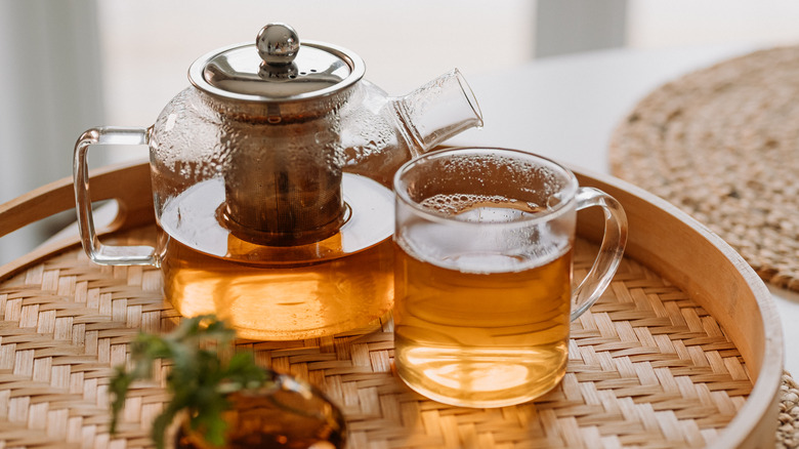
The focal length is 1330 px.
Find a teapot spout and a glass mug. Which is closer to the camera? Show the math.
Teapot spout: at (438, 111), depth ≈ 64.9 cm
Glass mug: at (491, 273), depth ≈ 56.0 cm
Compare the depths: 56.0 < 64.9
Closer: glass mug
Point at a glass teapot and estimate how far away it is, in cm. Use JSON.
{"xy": [280, 184], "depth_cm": 60.8}
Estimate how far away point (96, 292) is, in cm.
68.5
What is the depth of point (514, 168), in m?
0.612
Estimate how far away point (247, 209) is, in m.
0.617
